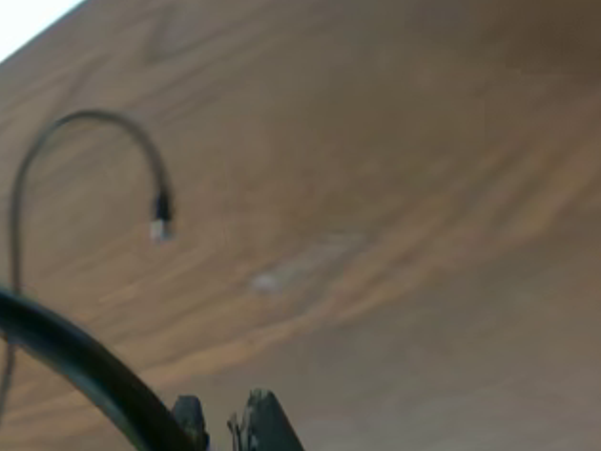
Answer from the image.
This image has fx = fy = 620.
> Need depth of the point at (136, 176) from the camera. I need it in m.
around 0.478 meters
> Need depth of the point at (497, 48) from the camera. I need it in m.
around 0.405 meters
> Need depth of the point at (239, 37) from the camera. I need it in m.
around 0.472 meters
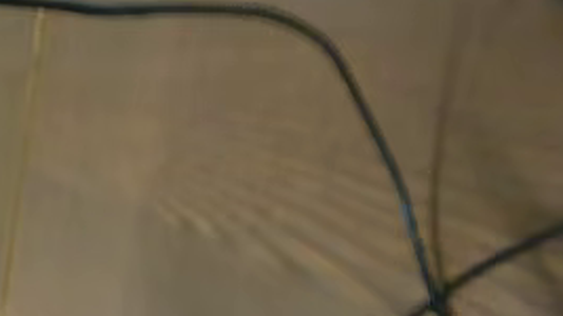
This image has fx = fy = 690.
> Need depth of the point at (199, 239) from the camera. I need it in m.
around 0.520 meters
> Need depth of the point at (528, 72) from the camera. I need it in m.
around 0.326 meters
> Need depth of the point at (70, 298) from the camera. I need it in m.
around 0.714 meters
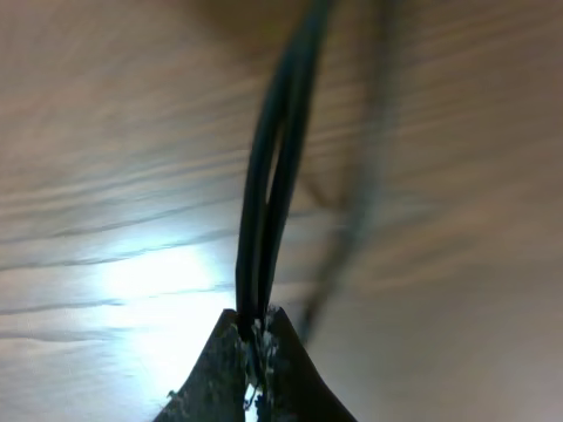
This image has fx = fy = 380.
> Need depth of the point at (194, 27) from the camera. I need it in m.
around 0.159 meters
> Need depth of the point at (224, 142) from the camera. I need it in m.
around 0.178 meters
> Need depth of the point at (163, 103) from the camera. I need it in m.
around 0.168 meters
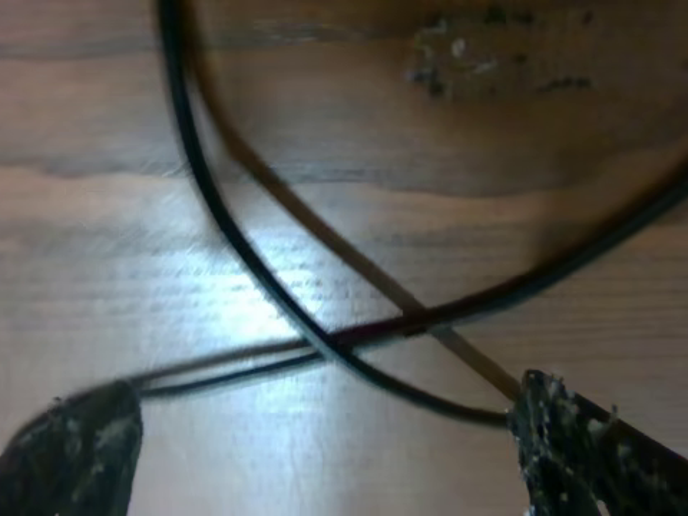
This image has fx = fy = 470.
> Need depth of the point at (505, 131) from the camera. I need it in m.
around 0.103 meters
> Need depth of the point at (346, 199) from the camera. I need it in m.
around 0.111 meters
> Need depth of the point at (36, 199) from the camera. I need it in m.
around 0.110 meters
